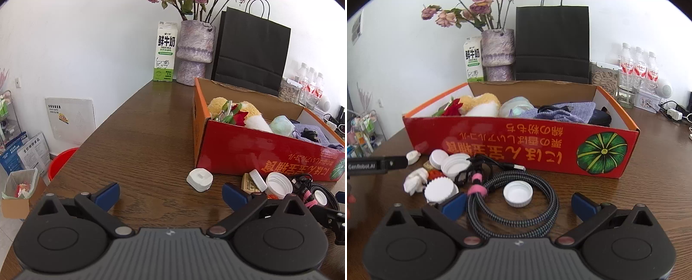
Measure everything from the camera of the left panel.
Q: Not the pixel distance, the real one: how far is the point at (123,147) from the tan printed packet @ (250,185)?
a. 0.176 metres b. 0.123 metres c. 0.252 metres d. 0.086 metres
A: a
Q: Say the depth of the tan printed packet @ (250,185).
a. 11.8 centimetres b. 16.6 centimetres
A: b
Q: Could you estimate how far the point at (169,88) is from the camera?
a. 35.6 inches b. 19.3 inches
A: b
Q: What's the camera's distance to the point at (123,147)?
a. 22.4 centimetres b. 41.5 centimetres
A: a
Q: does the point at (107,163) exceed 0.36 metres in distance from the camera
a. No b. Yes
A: a
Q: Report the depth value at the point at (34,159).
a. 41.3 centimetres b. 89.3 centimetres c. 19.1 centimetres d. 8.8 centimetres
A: b
